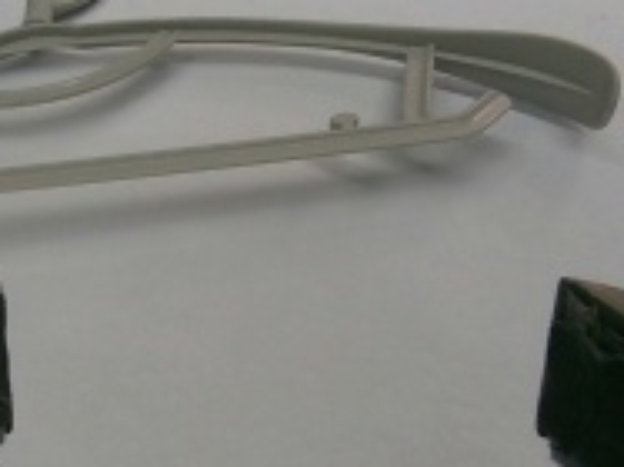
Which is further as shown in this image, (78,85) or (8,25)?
(8,25)

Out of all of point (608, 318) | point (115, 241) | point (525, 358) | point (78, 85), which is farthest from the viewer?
point (78, 85)

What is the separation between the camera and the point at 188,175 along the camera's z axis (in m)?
0.27

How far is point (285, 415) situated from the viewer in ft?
0.69

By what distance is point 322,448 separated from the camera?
8.10 inches

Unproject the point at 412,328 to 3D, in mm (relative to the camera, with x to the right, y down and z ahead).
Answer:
(30, 30, 233)

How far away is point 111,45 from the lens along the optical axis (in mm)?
313

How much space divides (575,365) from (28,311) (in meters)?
0.19

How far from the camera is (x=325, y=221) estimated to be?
25.9 cm

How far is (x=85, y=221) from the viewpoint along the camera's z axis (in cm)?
25.3

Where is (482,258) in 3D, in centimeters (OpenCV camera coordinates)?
(5.6, 0.9, 25.2)

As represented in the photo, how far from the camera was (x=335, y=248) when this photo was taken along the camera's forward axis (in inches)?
9.91

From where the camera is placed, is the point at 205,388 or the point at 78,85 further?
the point at 78,85

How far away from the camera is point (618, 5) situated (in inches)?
13.57

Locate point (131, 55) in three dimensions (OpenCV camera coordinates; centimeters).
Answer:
(-7.7, -7.6, 30.6)

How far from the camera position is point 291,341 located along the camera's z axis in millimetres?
227

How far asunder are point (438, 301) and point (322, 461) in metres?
0.07

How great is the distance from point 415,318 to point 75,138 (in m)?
0.15

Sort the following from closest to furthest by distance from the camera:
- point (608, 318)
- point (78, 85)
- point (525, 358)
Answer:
1. point (608, 318)
2. point (525, 358)
3. point (78, 85)

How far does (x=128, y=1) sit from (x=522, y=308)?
225 mm

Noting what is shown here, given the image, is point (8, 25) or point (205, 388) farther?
point (8, 25)

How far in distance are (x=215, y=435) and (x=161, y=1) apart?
8.54 inches

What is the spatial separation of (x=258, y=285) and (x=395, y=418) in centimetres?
6.2
